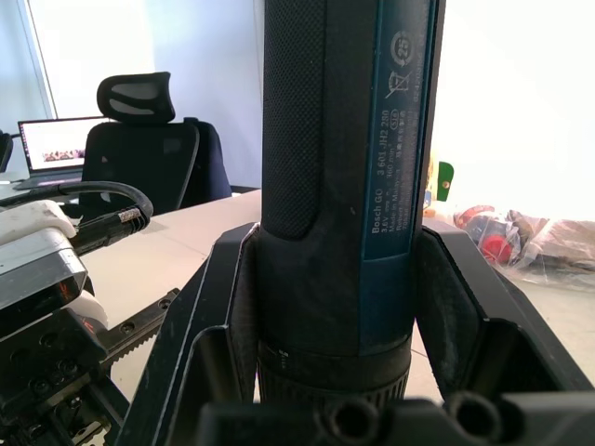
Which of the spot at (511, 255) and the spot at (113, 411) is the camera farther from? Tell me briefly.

The farther one is the spot at (511, 255).

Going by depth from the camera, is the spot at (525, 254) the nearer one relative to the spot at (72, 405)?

no

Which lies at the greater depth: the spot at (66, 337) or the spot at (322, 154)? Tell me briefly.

The spot at (66, 337) is the farther one.

